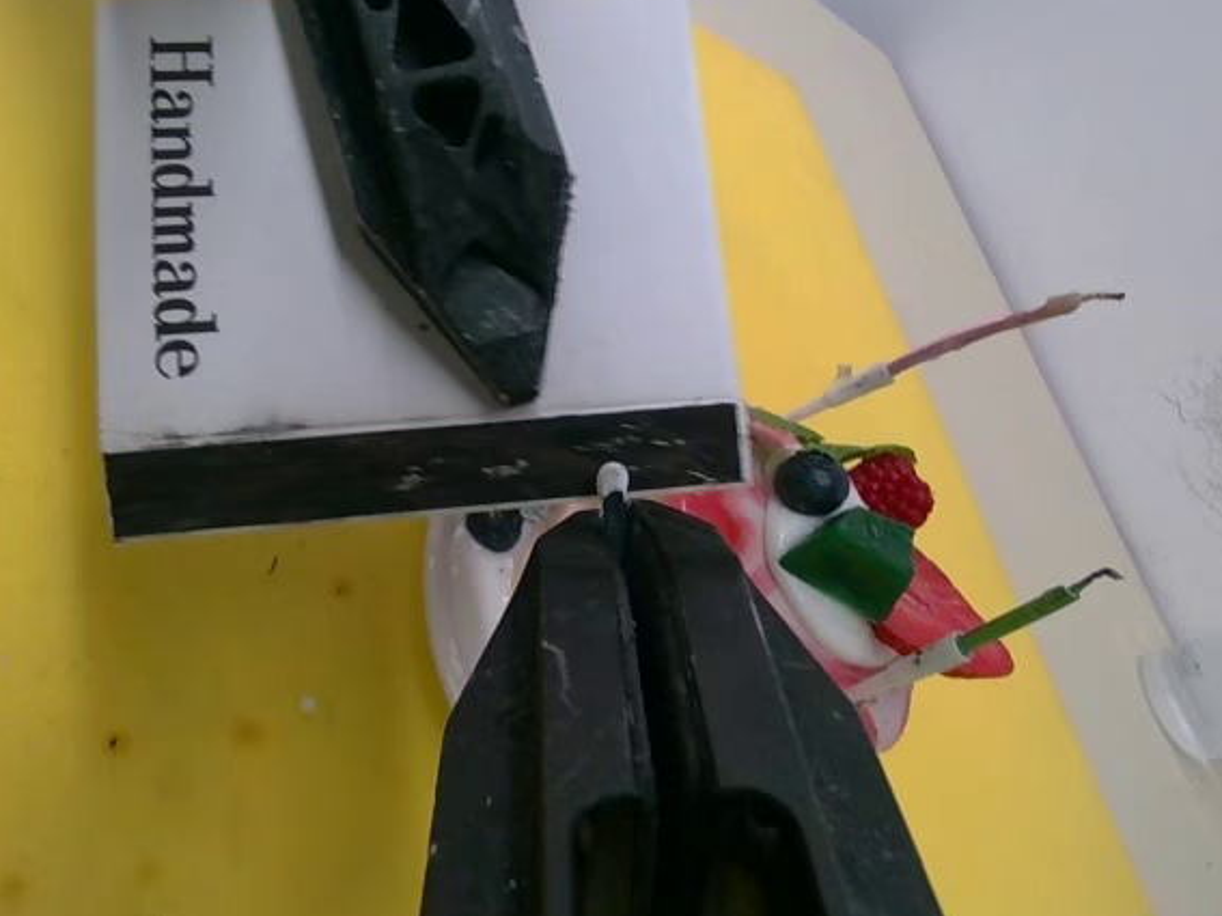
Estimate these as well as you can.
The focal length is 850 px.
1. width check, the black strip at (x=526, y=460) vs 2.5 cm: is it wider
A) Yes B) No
B) No
